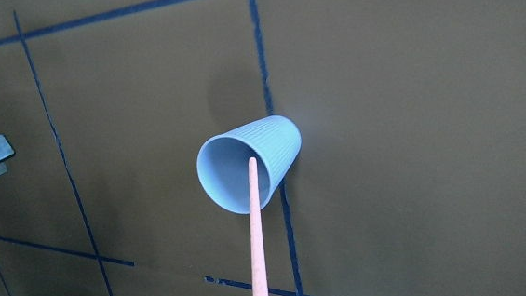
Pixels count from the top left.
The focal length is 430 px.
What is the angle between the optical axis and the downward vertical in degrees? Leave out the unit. 34
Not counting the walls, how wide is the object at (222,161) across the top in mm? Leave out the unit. 76
